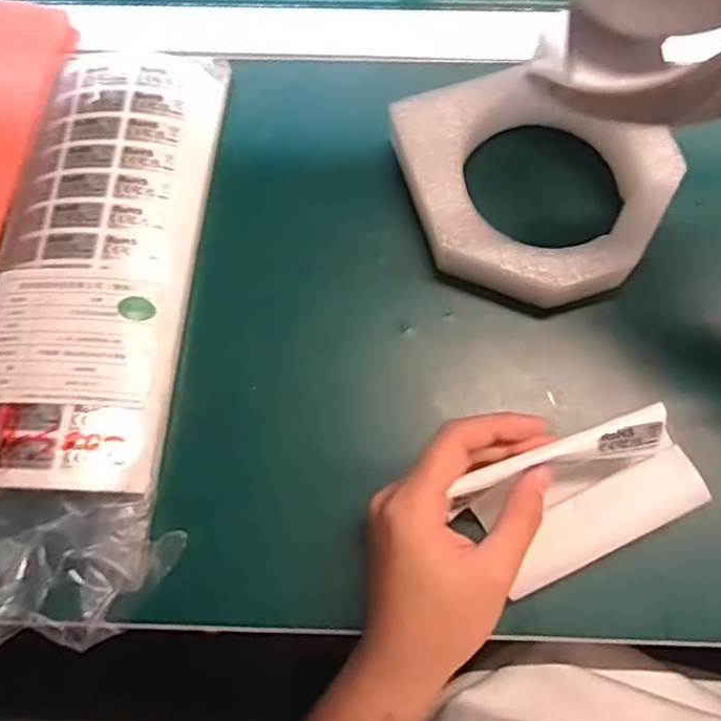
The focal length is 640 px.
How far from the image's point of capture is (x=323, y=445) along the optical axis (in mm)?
478

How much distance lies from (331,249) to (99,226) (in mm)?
158

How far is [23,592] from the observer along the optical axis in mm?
326

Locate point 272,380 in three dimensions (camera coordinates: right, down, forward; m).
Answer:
(-0.061, 0.013, 0.465)

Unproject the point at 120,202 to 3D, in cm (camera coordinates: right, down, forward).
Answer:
(-13.6, -9.2, 37.9)

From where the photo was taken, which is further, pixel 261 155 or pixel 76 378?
pixel 261 155

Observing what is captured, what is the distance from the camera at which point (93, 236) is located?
374mm

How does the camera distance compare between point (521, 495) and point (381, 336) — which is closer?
point (521, 495)

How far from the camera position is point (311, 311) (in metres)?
0.473

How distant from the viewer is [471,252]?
0.340 m

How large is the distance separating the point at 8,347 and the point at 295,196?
20.3cm

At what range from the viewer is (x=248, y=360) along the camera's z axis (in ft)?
1.499

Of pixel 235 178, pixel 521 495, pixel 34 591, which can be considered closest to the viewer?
pixel 521 495

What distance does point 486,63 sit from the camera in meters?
0.420

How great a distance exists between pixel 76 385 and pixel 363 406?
0.203 m

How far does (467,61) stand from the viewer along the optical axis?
0.423 m

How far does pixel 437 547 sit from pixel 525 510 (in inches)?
1.73

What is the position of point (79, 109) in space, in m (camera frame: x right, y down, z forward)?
(-0.169, -0.153, 0.401)

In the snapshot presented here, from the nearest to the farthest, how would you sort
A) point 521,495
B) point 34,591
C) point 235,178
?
point 521,495 < point 34,591 < point 235,178

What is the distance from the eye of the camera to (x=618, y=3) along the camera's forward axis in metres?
0.248

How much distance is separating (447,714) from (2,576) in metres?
0.248

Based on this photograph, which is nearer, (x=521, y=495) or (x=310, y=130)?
(x=521, y=495)

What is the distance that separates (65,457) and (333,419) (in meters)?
0.188
